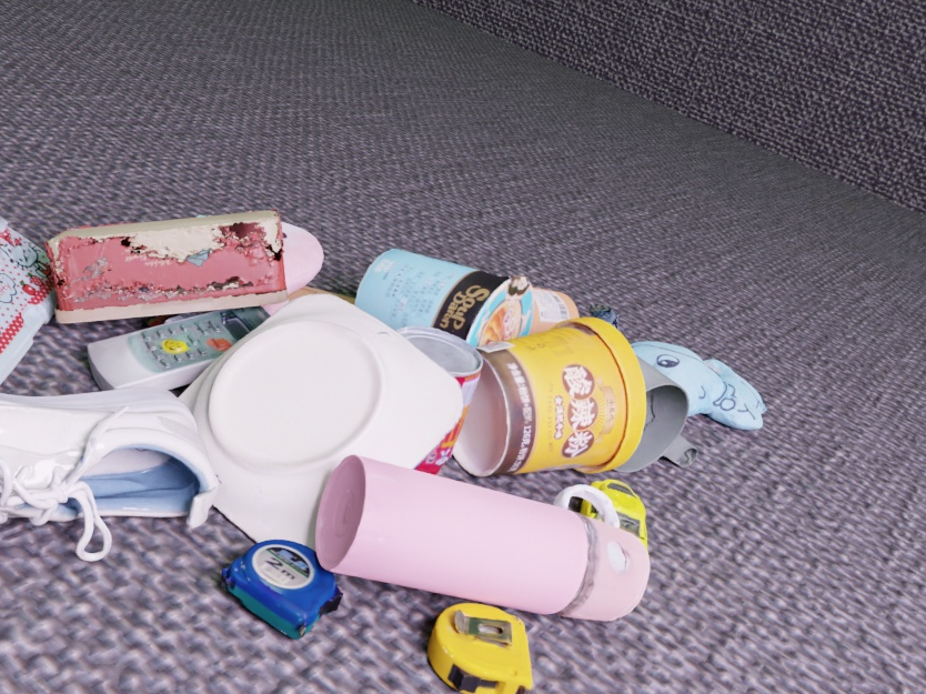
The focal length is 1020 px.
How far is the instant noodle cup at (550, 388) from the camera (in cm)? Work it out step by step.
Edges: (468, 407), (647, 406)
Physical size parallel to the image plane ≈ 13.2 cm
Size in the image = √((647 − 468)² + (407 − 406)²) = 179 px
Depth = focal length × physical size ÷ size in the image = 1020 × 13.2 ÷ 179 = 75.2 cm
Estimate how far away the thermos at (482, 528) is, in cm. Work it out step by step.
Edges: (317, 509), (649, 576)
Physical size parallel to the image plane ≈ 19.9 cm
Size in the image = √((649 − 317)² + (576 − 509)²) = 339 px
Depth = focal length × physical size ÷ size in the image = 1020 × 19.9 ÷ 339 = 59.9 cm
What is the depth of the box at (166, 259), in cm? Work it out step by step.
Edges: (53, 277), (282, 256)
Physical size parallel to the image plane ≈ 17.1 cm
Size in the image = √((282 − 53)² + (277 − 256)²) = 230 px
Depth = focal length × physical size ÷ size in the image = 1020 × 17.1 ÷ 230 = 75.8 cm
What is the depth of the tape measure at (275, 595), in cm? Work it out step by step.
Edges: (246, 551), (310, 629)
Physical size parallel to the image plane ≈ 5.5 cm
Size in the image = √((310 − 246)² + (629 − 551)²) = 101 px
Depth = focal length × physical size ÷ size in the image = 1020 × 5.5 ÷ 101 = 55.5 cm
